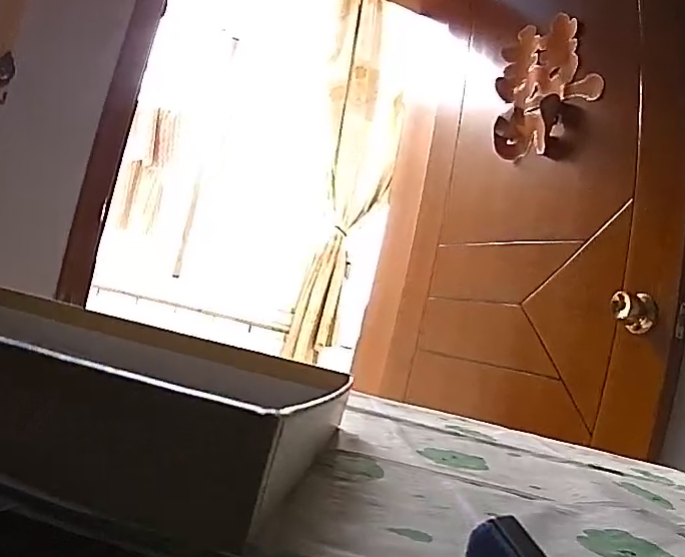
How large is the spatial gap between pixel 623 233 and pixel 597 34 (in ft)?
1.349

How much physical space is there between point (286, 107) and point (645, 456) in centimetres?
261.6

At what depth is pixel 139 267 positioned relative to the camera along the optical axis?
2778mm

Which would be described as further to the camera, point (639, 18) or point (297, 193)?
point (297, 193)

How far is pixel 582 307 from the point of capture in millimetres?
984

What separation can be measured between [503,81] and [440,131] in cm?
24.7

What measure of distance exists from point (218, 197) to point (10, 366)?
9.529 feet

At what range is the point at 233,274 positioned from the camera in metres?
2.978

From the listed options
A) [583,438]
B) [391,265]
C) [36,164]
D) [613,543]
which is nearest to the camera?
[613,543]

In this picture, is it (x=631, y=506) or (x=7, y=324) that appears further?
(x=7, y=324)

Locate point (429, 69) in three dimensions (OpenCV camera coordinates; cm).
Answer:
(25.5, -57.2, 161.9)

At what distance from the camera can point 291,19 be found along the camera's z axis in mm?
3010

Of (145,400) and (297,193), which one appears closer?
(145,400)

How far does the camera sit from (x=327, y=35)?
3.103m

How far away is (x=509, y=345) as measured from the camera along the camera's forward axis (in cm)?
111.9

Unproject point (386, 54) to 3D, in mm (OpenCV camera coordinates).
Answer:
(277, -1227, 3229)

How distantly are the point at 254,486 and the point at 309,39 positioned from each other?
3.233 metres

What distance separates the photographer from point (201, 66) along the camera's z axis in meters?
2.830

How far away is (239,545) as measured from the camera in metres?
0.105

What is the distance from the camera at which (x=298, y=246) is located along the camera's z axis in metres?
3.097

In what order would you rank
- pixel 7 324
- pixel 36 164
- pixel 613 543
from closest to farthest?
pixel 613 543 → pixel 7 324 → pixel 36 164

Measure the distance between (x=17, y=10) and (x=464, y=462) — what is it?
128.4 centimetres

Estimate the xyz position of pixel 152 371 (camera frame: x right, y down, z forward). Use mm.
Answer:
(-108, 53, 336)
